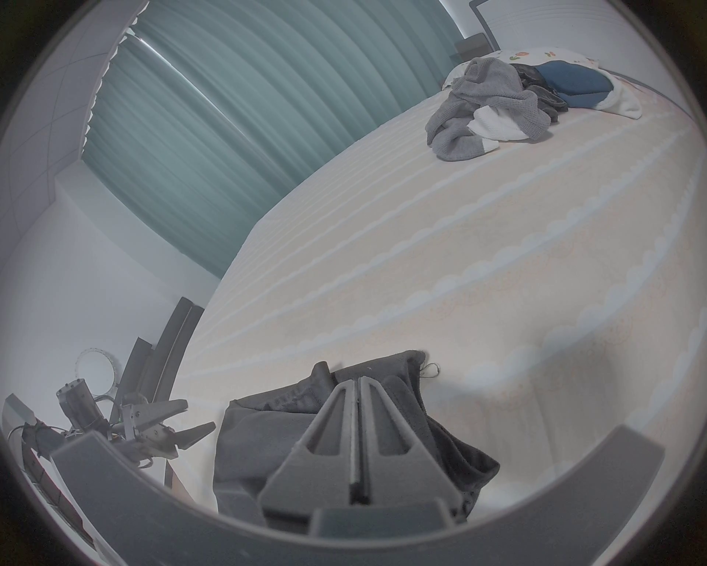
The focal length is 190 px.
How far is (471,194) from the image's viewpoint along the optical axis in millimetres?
190

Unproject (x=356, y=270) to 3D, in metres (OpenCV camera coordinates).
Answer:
(0.004, -0.017, 0.238)

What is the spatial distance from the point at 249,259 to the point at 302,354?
619 millimetres

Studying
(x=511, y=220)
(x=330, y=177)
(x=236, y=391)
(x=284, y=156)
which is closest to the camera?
(x=511, y=220)

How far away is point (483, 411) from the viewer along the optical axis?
0.288ft

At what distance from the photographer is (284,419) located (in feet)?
0.481

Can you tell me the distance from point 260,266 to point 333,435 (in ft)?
1.796

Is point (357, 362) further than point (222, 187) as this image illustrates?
No

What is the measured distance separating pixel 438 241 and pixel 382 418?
172mm

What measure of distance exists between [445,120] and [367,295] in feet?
1.174

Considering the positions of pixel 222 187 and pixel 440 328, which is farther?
pixel 222 187

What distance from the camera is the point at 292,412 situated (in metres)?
0.153

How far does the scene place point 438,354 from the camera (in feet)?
0.415

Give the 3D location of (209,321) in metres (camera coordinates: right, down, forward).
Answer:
(-0.539, 0.138, 0.605)

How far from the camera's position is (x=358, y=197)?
374mm

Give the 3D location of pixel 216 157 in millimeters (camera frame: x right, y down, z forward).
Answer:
(-1092, -1011, 1145)

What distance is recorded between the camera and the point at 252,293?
0.438 metres

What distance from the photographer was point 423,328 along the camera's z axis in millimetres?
145

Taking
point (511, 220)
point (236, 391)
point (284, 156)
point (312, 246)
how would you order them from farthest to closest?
point (284, 156) > point (312, 246) > point (236, 391) > point (511, 220)

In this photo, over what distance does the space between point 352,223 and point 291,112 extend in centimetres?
131.4

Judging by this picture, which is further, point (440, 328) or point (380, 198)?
point (380, 198)

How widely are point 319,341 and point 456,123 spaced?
1.343ft

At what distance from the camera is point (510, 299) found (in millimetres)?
113
